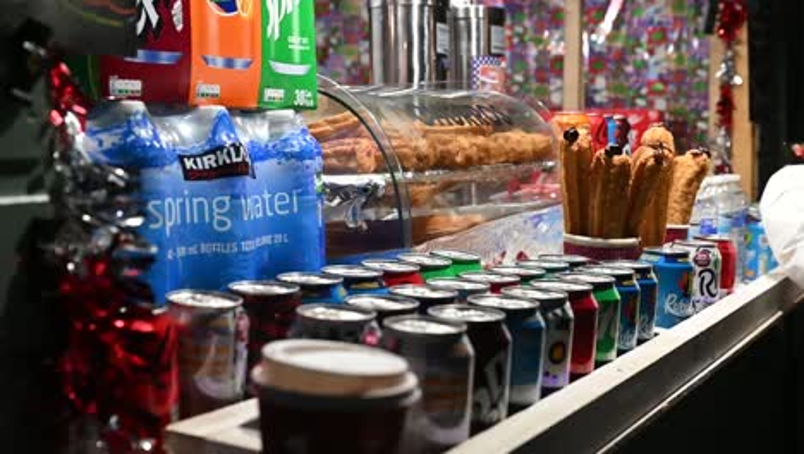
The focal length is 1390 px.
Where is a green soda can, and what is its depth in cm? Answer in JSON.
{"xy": [605, 312], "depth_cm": 168.2}
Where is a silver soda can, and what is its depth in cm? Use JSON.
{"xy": [208, 349], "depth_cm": 137.6}
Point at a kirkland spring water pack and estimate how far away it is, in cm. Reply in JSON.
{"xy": [219, 191], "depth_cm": 157.3}
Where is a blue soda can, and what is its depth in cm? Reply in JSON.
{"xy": [523, 346], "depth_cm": 147.8}
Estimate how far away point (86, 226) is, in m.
1.30
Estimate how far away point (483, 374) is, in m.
1.39
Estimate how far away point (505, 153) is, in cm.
249.2
